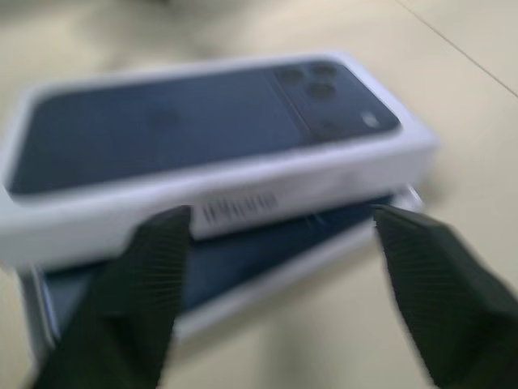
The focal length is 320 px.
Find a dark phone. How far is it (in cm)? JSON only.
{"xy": [292, 104], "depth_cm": 15.5}
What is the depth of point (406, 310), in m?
0.081
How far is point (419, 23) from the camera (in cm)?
25.7
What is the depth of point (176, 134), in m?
0.135
